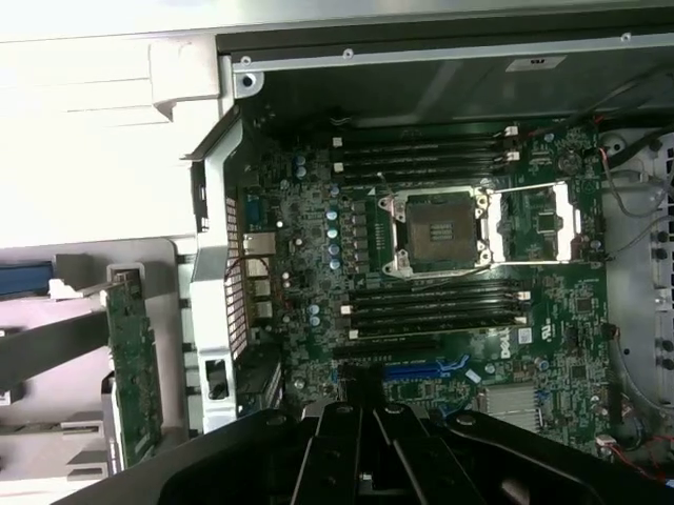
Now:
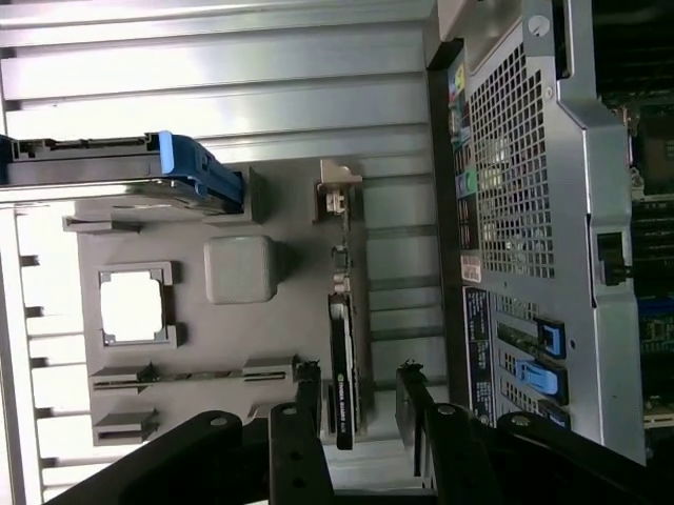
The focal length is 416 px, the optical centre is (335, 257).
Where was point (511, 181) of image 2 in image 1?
hidden
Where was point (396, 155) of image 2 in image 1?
hidden
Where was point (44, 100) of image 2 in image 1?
out of view
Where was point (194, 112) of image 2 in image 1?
[32, 198]
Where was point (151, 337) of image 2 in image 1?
out of view
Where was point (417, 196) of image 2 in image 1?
hidden
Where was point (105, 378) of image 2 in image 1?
out of view
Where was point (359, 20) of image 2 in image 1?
hidden
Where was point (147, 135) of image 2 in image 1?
out of view
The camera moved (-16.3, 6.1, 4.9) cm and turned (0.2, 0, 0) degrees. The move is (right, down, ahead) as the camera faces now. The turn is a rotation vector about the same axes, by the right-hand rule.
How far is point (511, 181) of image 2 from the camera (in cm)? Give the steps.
Same point in image 1: hidden, so can't triangulate
Estimated depth ≈ 21.5 cm
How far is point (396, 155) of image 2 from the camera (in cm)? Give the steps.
Same point in image 1: hidden, so can't triangulate
Estimated depth ≈ 31.9 cm
